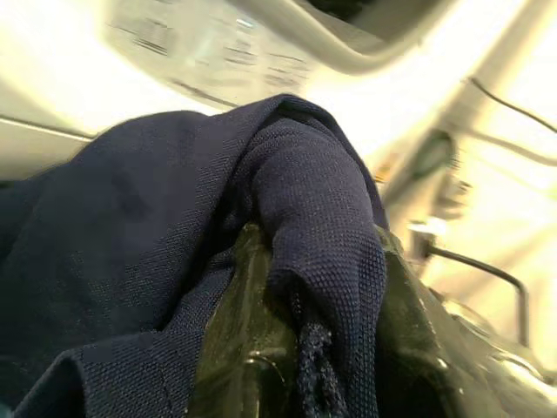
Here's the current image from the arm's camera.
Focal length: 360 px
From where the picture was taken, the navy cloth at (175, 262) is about 0.095 meters away.
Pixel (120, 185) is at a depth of 0.115 meters.
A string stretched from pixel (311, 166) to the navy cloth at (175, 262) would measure 0.045 meters.
